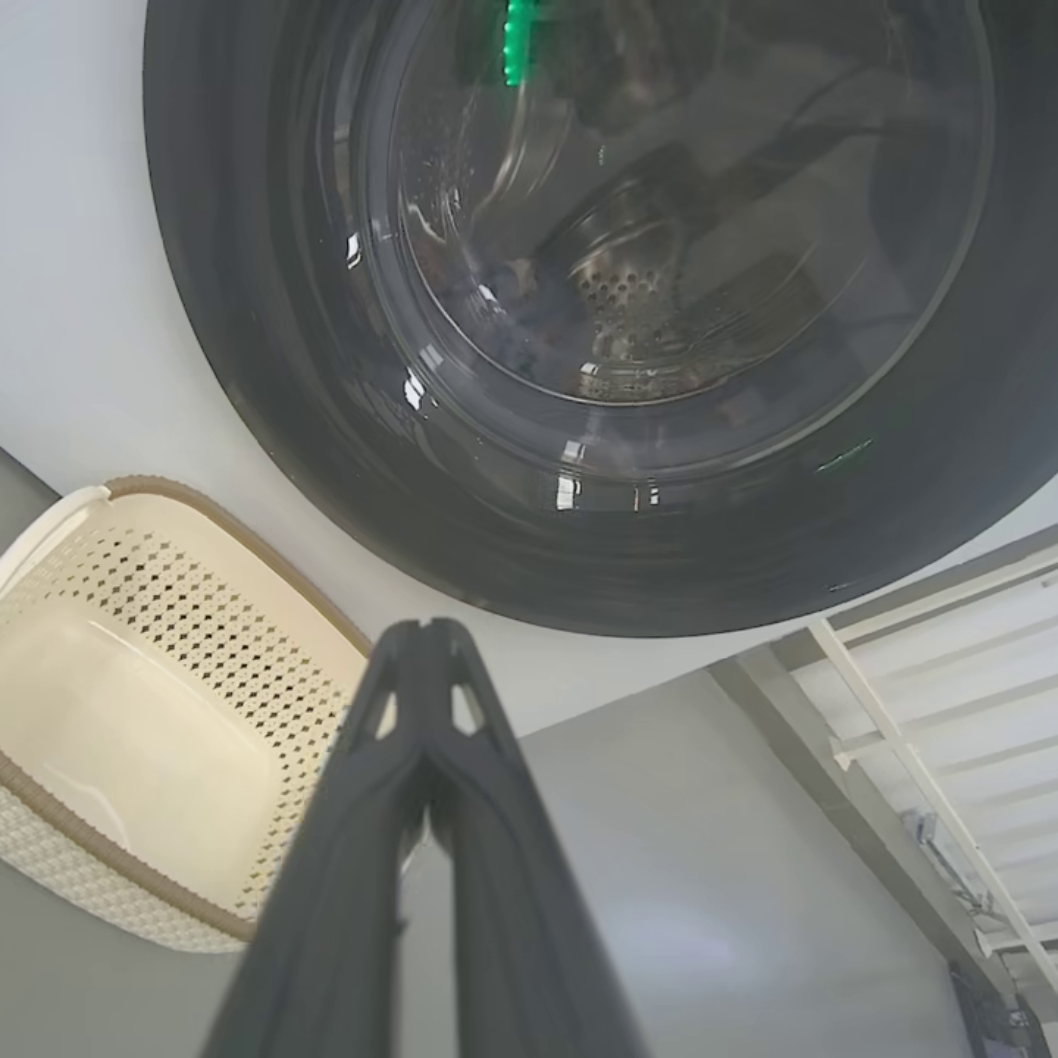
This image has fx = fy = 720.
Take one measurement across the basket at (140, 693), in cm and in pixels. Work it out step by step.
Real span ~ 24.4 cm
Edges: (56, 892), (219, 508)
Span in pixels = sqrt((219 - 56)**2 + (892 - 508)**2) = 417 px
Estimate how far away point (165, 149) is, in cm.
33.6
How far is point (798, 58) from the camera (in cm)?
31.8
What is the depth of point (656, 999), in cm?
84.3
